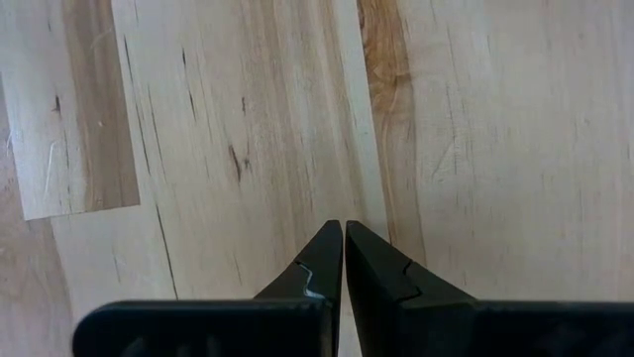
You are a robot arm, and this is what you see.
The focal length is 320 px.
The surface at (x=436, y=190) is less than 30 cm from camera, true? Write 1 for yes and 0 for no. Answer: 1
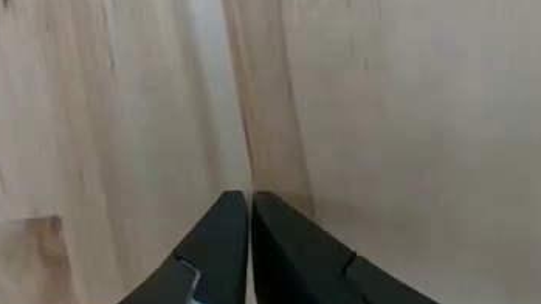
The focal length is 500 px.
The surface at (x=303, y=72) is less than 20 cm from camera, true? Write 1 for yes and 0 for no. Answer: 1
